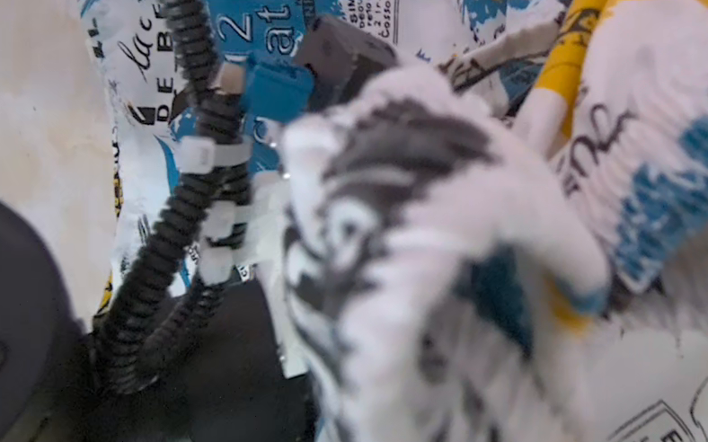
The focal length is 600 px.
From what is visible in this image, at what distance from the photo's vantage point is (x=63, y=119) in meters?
0.398

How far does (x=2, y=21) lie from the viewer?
0.416 meters

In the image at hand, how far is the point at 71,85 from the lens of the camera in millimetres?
393

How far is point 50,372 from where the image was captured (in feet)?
0.444

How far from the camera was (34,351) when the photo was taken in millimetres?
133

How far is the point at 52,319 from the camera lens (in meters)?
0.136
